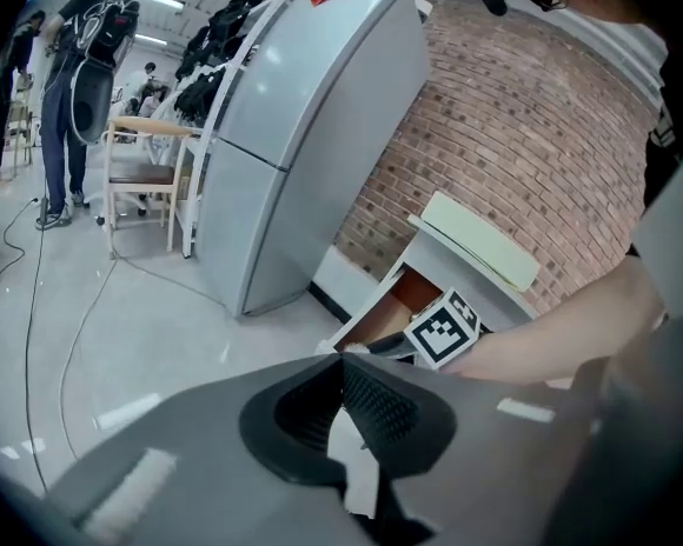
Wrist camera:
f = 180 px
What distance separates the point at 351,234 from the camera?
103.4 centimeters.

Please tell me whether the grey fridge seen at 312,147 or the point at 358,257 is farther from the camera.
The point at 358,257.

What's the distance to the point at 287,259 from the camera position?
79.5 centimeters.

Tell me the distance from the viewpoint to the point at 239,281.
64.8 centimeters.

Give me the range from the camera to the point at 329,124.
44.4 centimeters.

